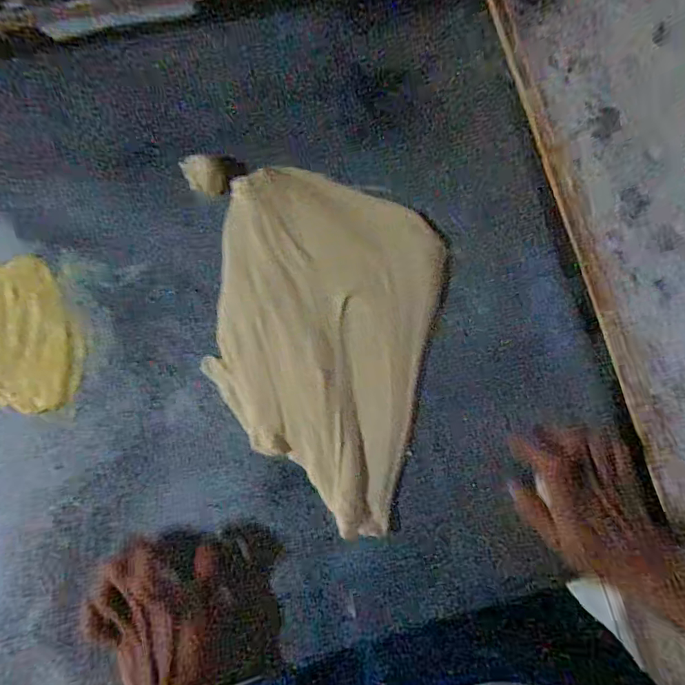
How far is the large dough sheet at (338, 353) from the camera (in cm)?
43.5
